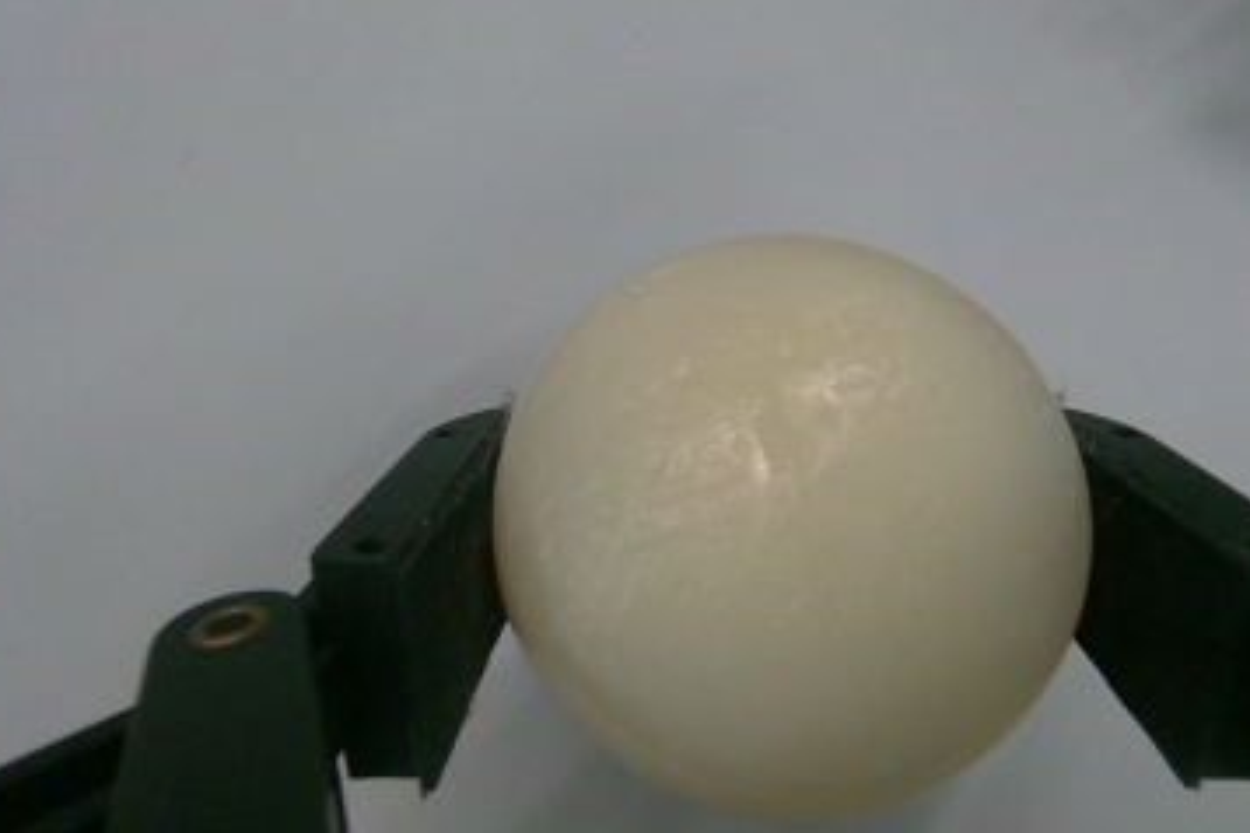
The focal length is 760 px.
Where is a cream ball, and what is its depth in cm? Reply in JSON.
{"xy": [793, 505], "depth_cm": 6.9}
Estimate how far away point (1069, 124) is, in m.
0.190
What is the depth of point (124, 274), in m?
0.170
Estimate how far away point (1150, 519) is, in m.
0.075
